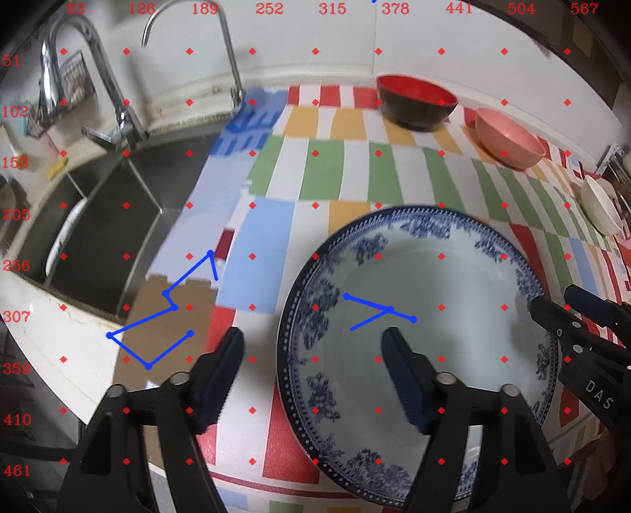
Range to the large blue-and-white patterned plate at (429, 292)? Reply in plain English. Maybe 151 mm.
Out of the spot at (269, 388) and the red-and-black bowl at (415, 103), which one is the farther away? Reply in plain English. The red-and-black bowl at (415, 103) is farther.
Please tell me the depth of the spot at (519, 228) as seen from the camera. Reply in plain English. I'd say 185 mm.
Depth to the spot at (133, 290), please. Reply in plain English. The spot at (133, 290) sits about 393 mm away.
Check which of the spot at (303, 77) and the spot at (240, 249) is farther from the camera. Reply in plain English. The spot at (303, 77).
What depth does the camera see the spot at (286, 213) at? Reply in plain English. It's 199 mm away.
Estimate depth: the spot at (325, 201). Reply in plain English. Roughly 203 mm from the viewpoint.
